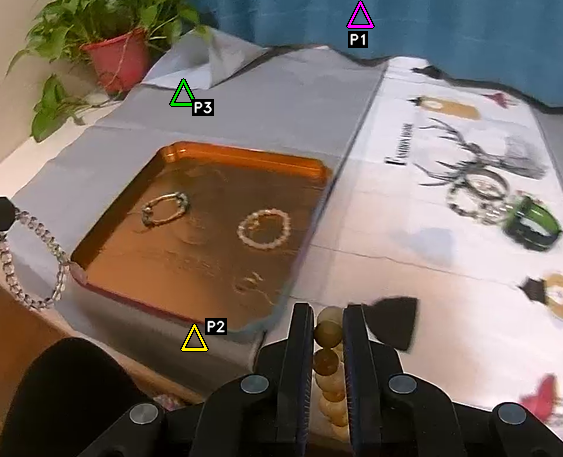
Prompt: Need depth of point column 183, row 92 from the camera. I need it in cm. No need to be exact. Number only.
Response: 68

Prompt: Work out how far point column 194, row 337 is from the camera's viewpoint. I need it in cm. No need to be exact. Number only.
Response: 30

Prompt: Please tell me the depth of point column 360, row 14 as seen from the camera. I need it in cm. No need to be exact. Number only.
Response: 63

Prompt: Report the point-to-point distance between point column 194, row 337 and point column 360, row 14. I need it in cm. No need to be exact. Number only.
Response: 66

